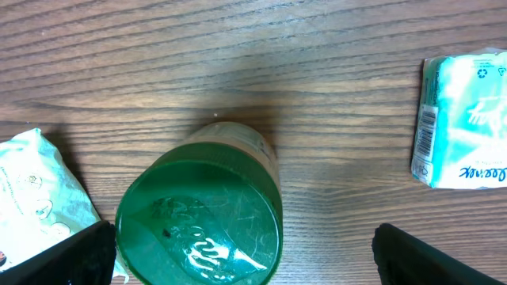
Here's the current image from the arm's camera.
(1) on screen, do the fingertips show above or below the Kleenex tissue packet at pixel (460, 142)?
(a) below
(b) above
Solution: (a)
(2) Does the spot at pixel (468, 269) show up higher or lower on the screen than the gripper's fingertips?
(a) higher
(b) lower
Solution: (b)
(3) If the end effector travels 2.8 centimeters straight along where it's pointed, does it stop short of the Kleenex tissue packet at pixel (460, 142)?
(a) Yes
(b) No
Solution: (a)
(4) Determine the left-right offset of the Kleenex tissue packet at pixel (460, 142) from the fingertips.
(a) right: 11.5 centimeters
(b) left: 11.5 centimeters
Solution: (a)
